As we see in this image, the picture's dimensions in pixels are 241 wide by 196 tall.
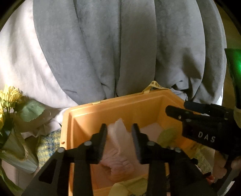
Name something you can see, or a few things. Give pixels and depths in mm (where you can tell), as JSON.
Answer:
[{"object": "white soft cloth", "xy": [120, 133]}, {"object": "orange plastic box", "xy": [105, 103], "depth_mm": 209}, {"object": "vase", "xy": [18, 152]}, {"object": "frog", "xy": [167, 135]}, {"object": "woven mat", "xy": [48, 143], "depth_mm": 218}]

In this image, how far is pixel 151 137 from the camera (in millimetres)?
268

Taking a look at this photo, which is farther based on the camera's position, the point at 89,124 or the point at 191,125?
the point at 89,124

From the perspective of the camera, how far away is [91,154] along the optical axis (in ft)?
0.225

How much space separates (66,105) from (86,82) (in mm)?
152

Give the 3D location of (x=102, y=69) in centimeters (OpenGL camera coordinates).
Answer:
(-4.3, 8.6, -22.6)

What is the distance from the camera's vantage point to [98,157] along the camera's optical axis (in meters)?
0.069

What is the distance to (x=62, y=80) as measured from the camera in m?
0.257

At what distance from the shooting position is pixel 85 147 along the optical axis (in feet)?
0.238

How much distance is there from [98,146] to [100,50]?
0.199m

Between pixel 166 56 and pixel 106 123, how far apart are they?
0.925 feet

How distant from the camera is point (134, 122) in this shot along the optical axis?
265mm

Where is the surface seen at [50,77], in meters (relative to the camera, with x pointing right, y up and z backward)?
(-0.228, 0.084, -0.237)

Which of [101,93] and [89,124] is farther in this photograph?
[101,93]

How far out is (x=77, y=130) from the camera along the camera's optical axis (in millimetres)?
182

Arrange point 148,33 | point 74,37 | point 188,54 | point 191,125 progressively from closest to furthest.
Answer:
point 191,125
point 74,37
point 148,33
point 188,54

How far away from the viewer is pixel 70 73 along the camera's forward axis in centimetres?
19.5

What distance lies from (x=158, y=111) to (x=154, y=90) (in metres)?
0.078
